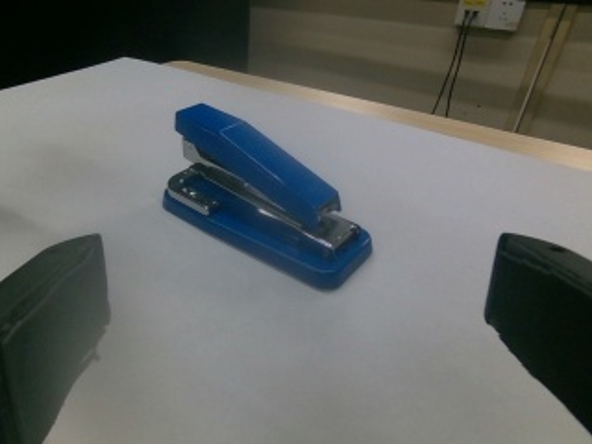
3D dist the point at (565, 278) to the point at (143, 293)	17.6 cm
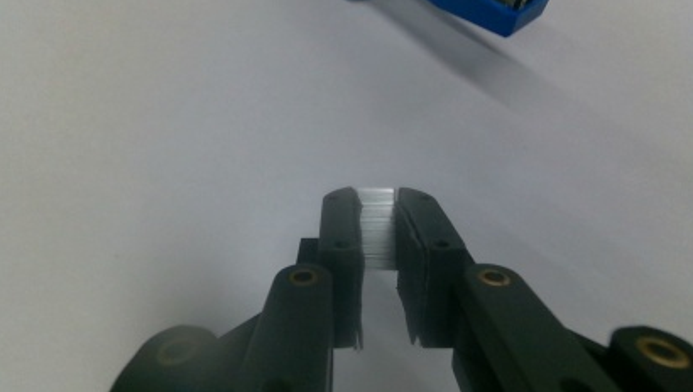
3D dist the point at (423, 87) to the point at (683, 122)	10.8 cm
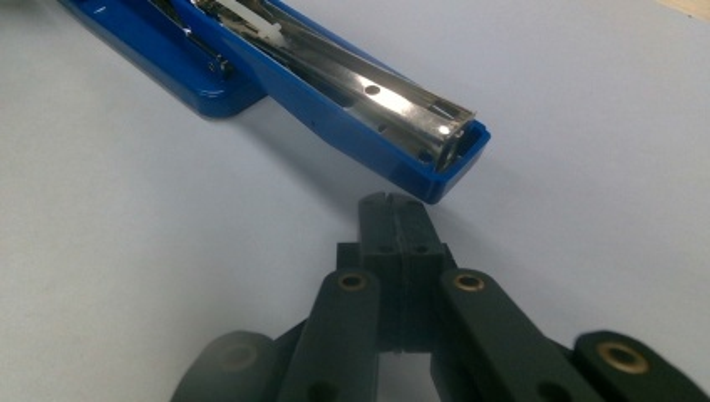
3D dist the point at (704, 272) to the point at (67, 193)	20.6 cm
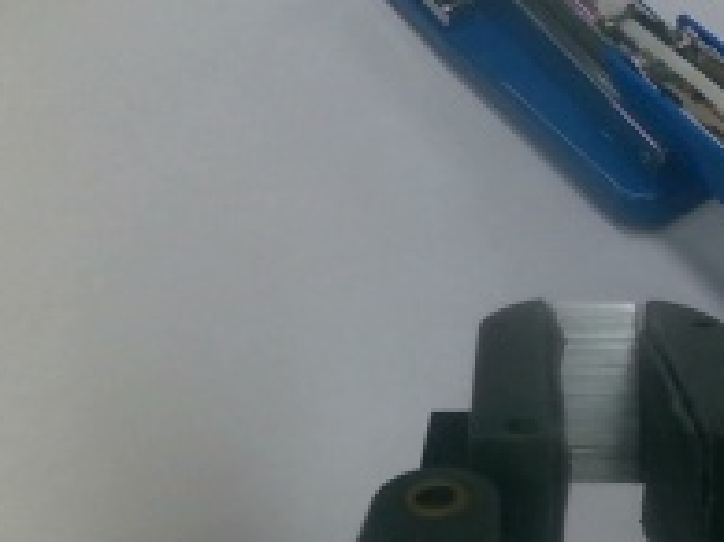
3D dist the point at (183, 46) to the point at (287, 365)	12.2 cm
